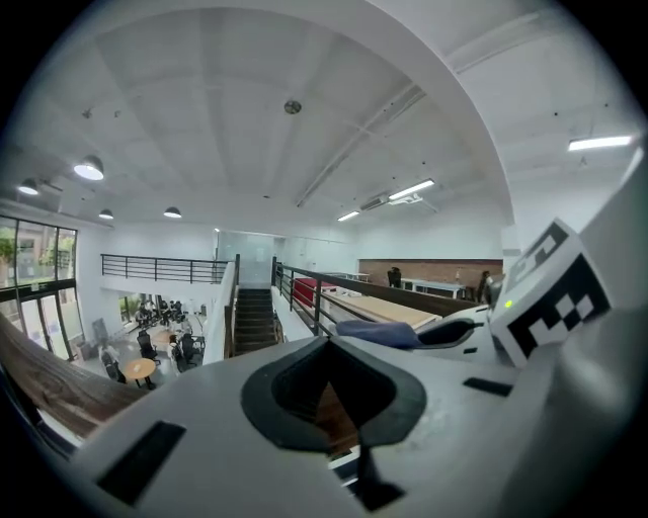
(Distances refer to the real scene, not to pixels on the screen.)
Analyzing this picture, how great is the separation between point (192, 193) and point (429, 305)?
722.4 cm

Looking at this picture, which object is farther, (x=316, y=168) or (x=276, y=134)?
(x=316, y=168)

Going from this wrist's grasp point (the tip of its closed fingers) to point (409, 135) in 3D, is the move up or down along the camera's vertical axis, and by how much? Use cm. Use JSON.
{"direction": "up", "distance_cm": 231.8}

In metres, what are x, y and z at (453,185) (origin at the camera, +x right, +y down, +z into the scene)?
(3.290, -2.020, 3.127)

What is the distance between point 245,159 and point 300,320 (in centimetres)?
411.4

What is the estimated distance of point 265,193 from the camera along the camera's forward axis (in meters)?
5.327

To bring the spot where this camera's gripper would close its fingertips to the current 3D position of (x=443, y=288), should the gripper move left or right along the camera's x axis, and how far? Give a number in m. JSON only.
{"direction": "right", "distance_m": 2.813}

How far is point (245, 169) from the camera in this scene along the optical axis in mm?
3702

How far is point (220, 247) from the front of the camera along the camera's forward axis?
6.495 metres

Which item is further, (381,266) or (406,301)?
(381,266)

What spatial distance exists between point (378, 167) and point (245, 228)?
5170mm

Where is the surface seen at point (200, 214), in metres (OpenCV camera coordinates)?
(-4.860, -1.815, 4.770)

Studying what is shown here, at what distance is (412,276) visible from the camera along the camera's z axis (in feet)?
15.542

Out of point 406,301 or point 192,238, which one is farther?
point 192,238

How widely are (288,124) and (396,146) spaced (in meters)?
2.118

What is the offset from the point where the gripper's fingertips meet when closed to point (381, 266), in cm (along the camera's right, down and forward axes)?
(214.7, 12.5, 591.0)

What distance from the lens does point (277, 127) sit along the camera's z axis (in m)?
2.342

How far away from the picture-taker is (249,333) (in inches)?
162.94

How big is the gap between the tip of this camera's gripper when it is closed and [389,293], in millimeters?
812

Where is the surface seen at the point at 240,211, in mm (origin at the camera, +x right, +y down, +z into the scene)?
(-3429, -1979, 5404)

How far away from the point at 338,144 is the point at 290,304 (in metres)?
3.565

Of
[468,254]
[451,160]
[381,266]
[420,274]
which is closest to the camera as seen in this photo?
[451,160]

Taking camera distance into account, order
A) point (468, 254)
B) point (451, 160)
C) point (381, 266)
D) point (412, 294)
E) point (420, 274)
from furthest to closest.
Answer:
1. point (381, 266)
2. point (420, 274)
3. point (468, 254)
4. point (451, 160)
5. point (412, 294)

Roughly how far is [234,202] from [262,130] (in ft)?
12.058

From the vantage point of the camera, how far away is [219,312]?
2.925m

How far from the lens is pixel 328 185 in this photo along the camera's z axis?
14.436 ft

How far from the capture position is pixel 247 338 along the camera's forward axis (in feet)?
13.098
